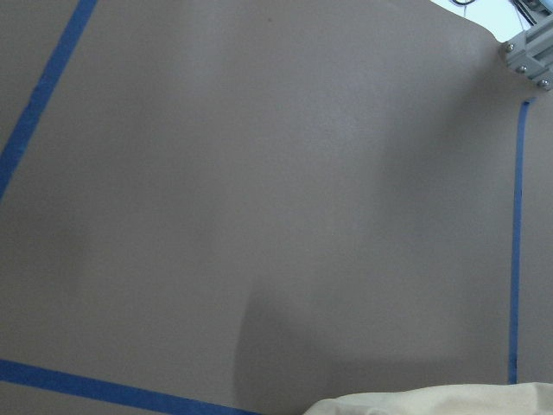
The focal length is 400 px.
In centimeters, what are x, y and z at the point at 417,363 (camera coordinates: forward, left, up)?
(30.3, -10.6, -11.6)

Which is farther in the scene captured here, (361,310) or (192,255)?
(361,310)

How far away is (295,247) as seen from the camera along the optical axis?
11.31 inches

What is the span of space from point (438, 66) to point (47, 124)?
0.34 m

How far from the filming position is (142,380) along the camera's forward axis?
0.761ft

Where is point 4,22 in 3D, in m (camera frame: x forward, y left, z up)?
(0.246, 0.168, 0.116)

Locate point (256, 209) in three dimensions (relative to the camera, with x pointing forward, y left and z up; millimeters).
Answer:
(283, 15, 0)

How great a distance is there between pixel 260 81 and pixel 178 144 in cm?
8.4

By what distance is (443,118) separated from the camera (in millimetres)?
373

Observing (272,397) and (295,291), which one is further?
(295,291)

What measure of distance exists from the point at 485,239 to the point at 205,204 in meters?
0.25

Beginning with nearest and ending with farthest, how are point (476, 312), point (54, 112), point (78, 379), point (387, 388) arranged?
point (78, 379)
point (54, 112)
point (387, 388)
point (476, 312)

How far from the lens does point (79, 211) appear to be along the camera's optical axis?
9.43 inches

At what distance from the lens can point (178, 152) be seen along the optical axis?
27.0cm

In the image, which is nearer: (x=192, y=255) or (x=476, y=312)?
(x=192, y=255)

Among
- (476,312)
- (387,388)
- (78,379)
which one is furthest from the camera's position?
(476,312)

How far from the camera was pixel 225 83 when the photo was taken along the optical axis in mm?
295

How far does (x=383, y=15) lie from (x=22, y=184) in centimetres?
32.8

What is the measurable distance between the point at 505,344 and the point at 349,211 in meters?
0.18

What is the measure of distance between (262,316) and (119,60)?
196mm

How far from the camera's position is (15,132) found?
23.5 centimetres

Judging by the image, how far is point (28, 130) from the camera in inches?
9.38

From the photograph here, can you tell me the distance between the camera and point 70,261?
232 mm
